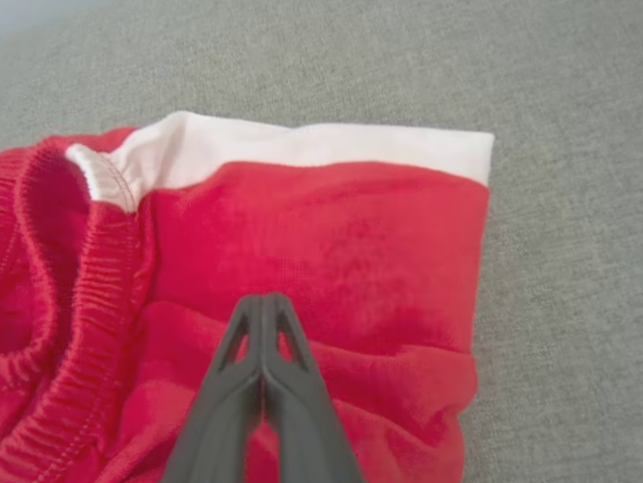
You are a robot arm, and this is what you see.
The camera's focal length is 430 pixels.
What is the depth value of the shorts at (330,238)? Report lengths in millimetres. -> 146
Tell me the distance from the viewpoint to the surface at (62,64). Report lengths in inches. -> 8.0
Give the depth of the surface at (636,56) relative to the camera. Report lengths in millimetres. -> 186
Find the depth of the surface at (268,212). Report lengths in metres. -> 0.152
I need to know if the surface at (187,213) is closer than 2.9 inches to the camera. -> No
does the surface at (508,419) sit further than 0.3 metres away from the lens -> No
